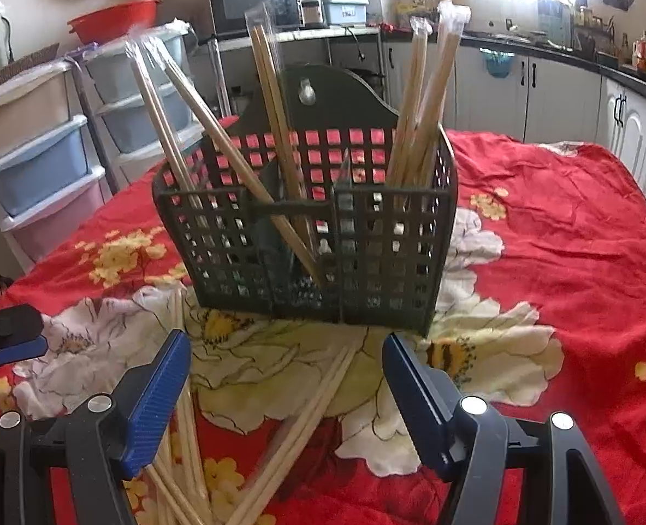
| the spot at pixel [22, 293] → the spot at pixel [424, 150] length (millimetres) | 441 |
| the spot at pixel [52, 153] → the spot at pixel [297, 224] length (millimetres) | 823 |
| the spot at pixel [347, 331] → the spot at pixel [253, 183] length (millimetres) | 109 |
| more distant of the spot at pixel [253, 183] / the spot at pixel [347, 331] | spot at pixel [347, 331] |
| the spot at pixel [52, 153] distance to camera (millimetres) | 610 |
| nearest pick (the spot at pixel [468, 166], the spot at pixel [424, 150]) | spot at pixel [424, 150] |
